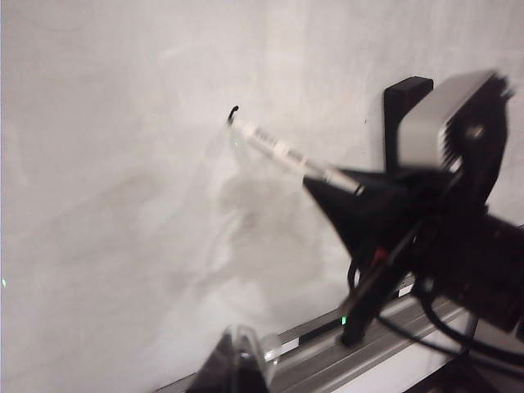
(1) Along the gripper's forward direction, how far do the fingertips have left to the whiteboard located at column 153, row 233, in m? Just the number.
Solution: 0.198
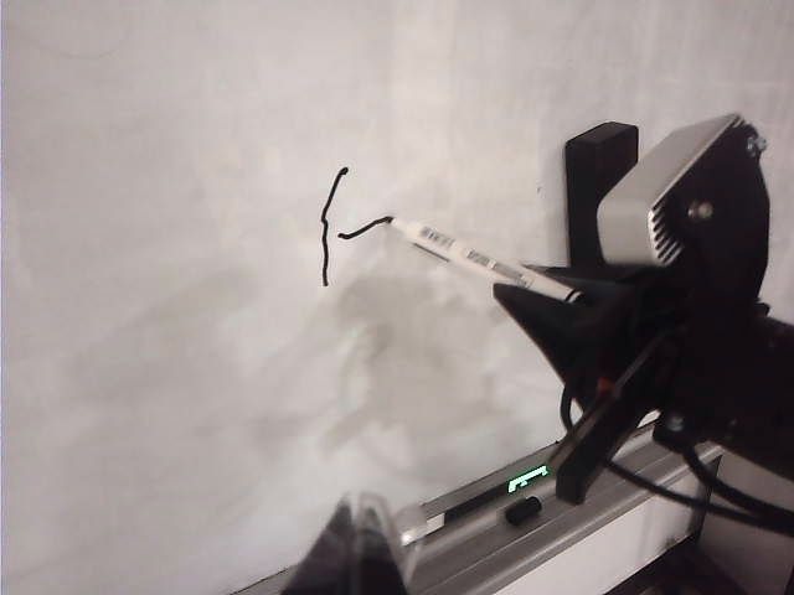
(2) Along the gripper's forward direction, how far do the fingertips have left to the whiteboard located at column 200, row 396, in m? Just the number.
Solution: 0.190
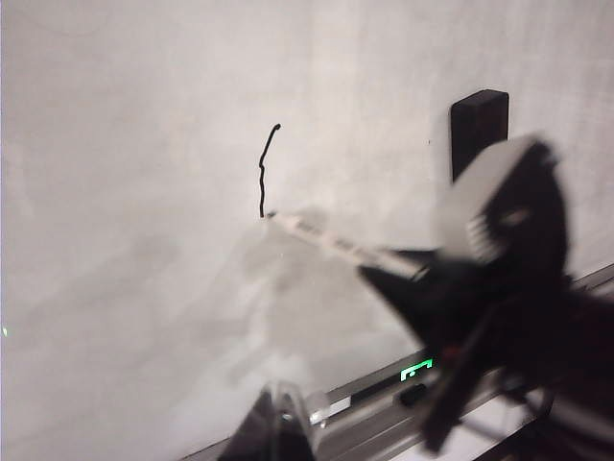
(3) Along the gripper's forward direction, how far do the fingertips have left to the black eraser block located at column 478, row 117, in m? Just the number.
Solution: 0.329
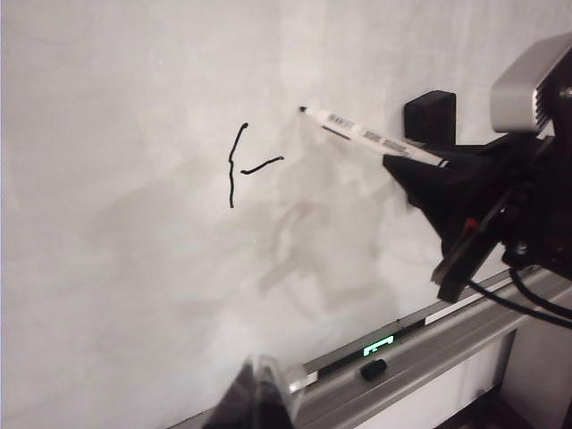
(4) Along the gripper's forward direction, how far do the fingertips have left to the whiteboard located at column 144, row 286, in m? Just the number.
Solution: 0.191
